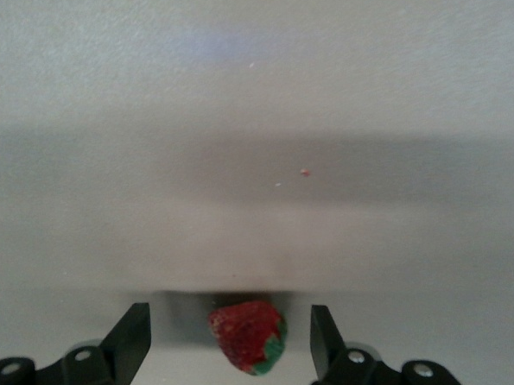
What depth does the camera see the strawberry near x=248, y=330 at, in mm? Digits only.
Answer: 146
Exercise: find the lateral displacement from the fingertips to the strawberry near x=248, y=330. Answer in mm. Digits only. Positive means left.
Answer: -8
